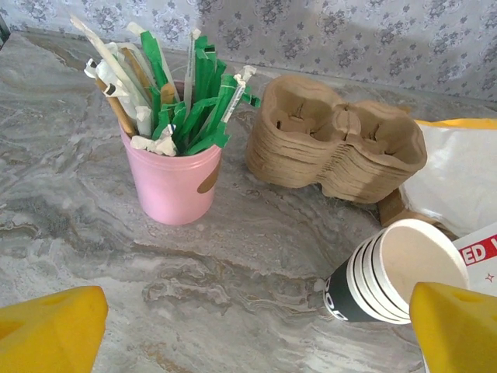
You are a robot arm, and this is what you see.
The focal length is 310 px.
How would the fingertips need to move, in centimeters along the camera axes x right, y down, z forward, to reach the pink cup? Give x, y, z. (-8.3, -3.6, 23.1)
